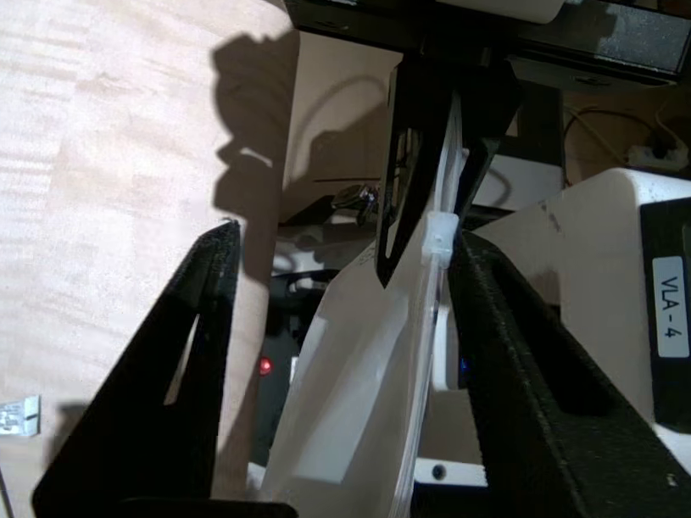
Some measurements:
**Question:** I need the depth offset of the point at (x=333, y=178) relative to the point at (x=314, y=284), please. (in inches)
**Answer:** 10.1 inches

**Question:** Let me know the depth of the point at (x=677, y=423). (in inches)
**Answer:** 8.4 inches

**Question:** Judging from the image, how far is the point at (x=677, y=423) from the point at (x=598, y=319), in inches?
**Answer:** 2.1 inches

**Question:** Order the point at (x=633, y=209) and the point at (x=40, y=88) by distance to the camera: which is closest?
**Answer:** The point at (x=633, y=209)

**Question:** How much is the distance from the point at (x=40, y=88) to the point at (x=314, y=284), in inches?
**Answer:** 25.6 inches

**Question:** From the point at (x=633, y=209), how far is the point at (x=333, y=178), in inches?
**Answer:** 37.3 inches

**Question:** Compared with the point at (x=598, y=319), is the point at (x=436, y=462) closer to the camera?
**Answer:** No

